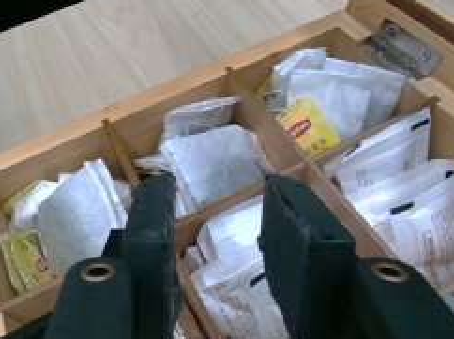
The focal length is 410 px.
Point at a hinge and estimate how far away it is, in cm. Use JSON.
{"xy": [394, 47], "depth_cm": 20.8}
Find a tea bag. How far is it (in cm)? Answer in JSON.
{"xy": [83, 212], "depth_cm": 17.3}
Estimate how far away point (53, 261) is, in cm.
18.8
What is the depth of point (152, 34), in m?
0.362
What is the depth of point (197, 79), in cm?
21.2
